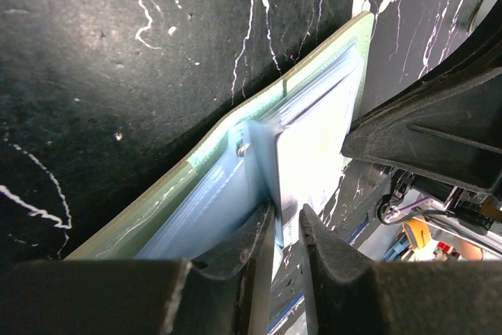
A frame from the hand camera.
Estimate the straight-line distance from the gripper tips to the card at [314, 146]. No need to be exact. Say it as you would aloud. four centimetres
